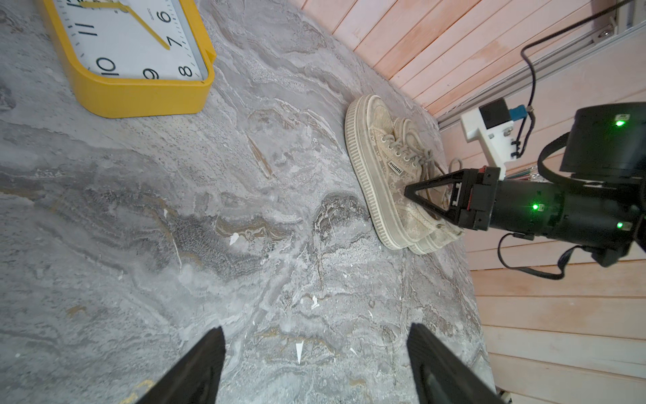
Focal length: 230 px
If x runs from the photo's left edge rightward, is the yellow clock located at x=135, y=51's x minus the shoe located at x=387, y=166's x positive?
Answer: no
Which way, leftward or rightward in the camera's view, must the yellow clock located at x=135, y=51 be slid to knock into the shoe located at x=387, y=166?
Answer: rightward
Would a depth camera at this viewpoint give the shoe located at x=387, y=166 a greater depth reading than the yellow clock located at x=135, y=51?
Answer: yes
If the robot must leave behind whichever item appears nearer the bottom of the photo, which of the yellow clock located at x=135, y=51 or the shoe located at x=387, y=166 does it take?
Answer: the yellow clock
